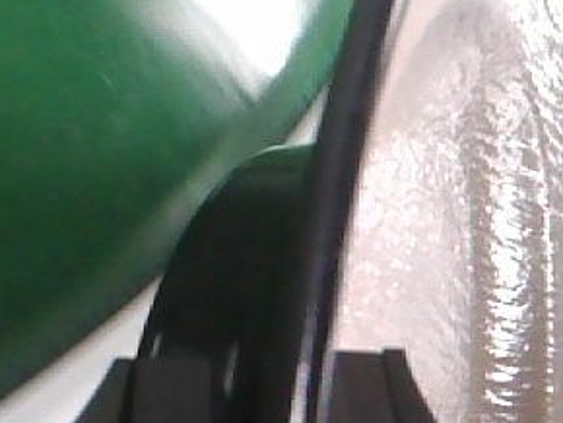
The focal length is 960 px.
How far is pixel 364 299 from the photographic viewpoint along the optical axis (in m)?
0.178

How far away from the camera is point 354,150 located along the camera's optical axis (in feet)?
0.348

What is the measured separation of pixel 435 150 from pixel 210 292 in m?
0.082

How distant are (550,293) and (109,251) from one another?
0.592ft

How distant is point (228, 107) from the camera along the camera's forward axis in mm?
422

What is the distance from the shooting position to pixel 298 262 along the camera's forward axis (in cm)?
9.9

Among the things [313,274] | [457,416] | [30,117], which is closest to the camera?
[313,274]

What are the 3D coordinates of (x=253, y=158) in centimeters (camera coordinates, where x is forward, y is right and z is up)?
(14.7, -0.4, 0.8)

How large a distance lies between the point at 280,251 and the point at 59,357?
24.9 cm

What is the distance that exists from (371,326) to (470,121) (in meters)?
0.046

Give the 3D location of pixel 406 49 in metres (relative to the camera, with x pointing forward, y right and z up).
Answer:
(0.161, 0.021, 0.027)

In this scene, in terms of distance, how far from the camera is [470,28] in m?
0.178

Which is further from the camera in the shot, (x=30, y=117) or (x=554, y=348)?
(x=30, y=117)

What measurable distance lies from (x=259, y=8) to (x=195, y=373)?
382 mm

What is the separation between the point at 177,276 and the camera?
4.78 inches

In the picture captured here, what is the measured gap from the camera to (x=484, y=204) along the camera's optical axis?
20.5 centimetres

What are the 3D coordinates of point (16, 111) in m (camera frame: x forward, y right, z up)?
(0.317, -0.088, 0.033)

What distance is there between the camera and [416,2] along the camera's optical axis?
15.5 cm

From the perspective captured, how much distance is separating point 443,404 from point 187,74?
0.227 m

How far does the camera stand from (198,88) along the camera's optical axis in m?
0.407

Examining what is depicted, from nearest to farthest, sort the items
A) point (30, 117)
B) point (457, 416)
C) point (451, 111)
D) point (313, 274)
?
point (313, 274), point (451, 111), point (457, 416), point (30, 117)

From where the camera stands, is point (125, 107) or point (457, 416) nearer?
point (457, 416)

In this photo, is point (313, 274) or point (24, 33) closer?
point (313, 274)
